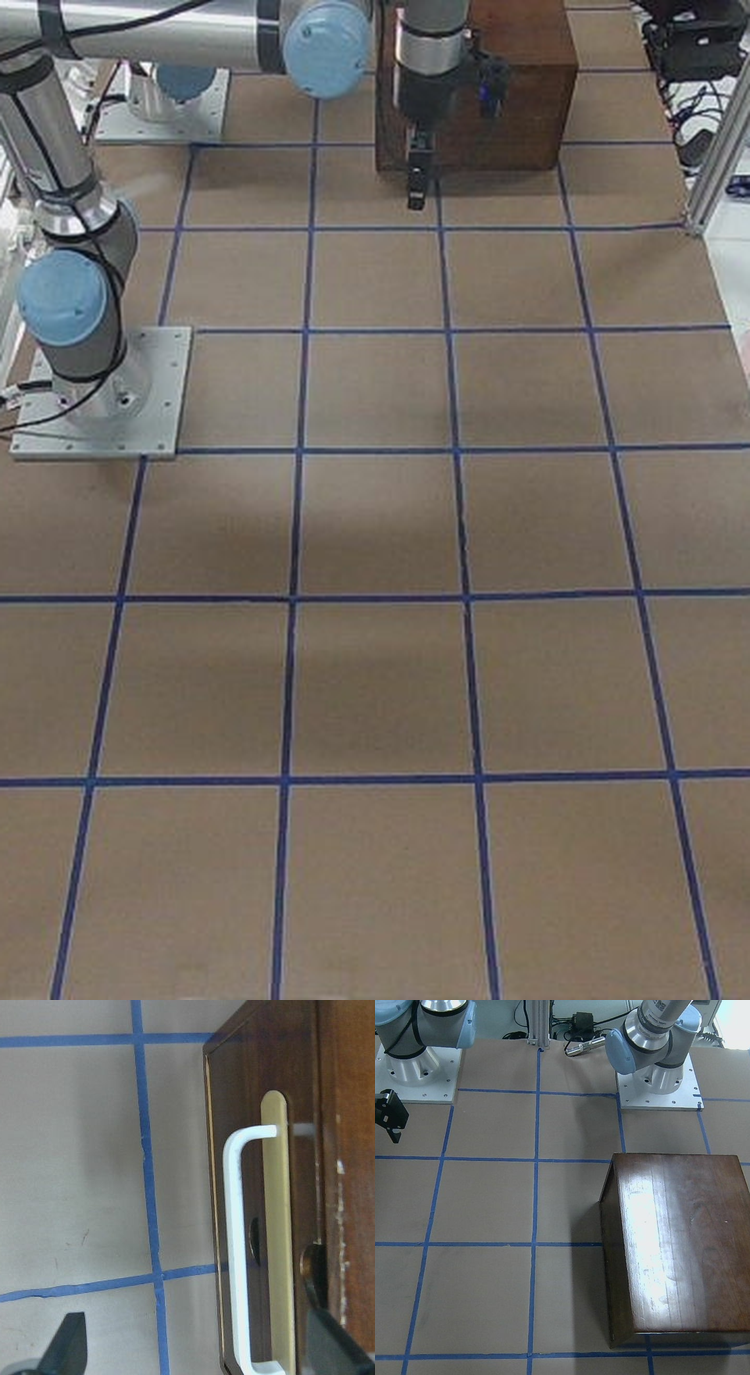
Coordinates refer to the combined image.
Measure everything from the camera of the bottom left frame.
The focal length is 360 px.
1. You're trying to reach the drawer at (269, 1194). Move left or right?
The drawer at (269, 1194)? right.
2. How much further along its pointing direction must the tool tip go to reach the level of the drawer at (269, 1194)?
About 9 cm, forward only.
